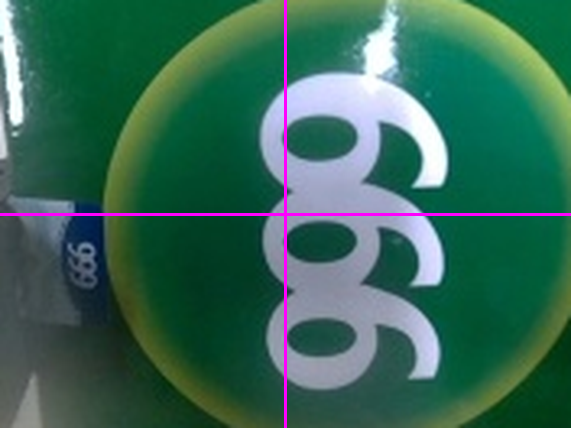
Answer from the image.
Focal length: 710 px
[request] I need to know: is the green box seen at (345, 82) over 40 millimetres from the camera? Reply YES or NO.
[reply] YES.
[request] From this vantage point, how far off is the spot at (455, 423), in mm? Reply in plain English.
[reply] Around 86 millimetres.
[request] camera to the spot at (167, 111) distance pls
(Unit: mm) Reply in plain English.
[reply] About 74 millimetres from the camera.
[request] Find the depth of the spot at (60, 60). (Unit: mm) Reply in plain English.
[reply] It's roughly 73 millimetres from the lens.
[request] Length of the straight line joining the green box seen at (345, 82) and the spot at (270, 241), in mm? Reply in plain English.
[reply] About 19 millimetres.
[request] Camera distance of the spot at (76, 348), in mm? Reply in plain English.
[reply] It's about 85 millimetres away.
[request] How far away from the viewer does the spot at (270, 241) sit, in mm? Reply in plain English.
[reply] About 78 millimetres.
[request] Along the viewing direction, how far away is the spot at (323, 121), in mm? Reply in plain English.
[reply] About 74 millimetres.
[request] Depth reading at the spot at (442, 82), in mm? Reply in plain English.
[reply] Roughly 72 millimetres from the viewpoint.
